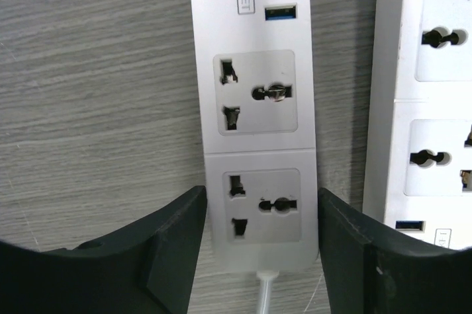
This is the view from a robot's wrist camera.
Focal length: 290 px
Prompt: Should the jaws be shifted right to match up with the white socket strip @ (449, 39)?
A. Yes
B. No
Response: A.

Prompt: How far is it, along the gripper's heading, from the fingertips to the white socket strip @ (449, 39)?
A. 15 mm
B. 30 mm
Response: B.

